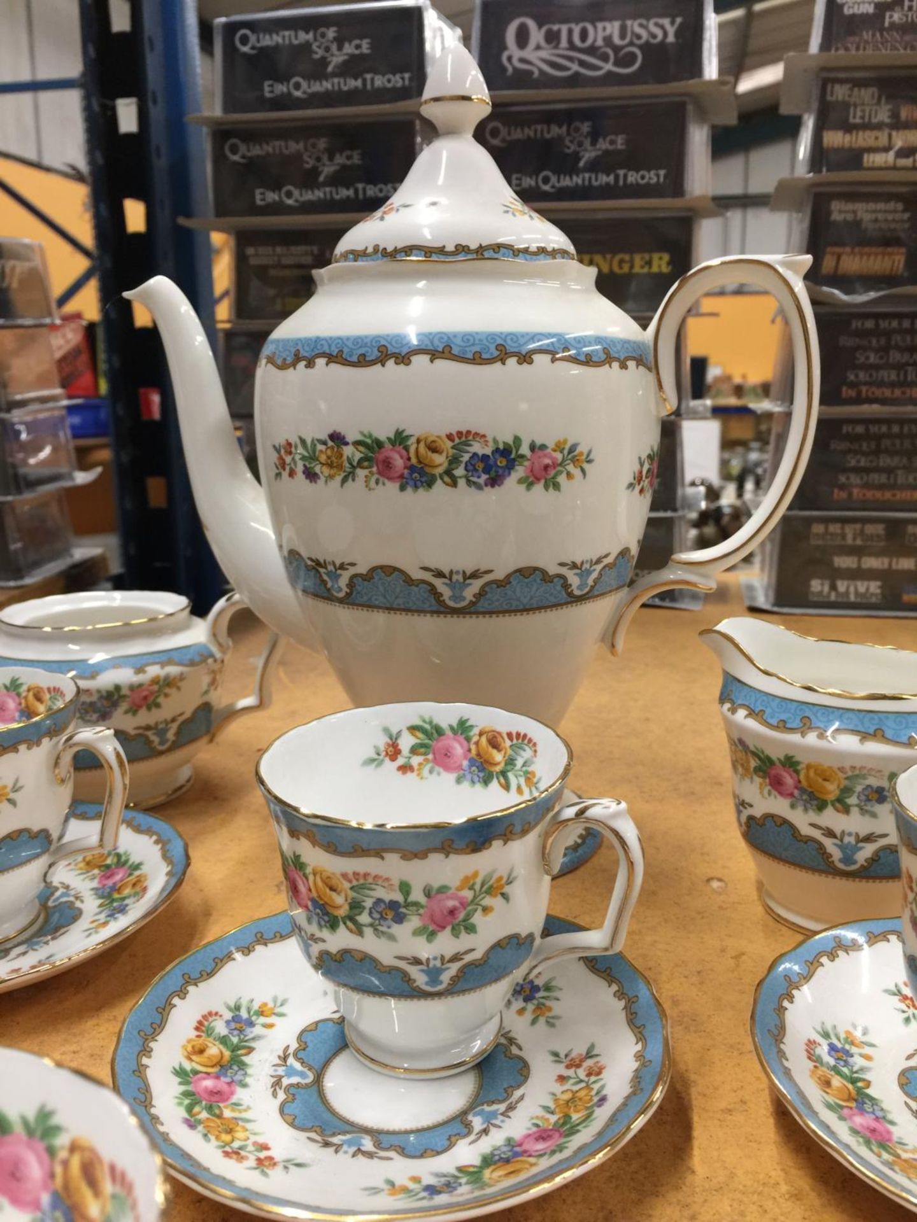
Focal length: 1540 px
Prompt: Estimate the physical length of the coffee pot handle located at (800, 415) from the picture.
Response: 5.2 inches

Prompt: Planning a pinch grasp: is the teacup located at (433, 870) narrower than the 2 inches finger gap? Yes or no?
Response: no

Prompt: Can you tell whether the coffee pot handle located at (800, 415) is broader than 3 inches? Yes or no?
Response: no

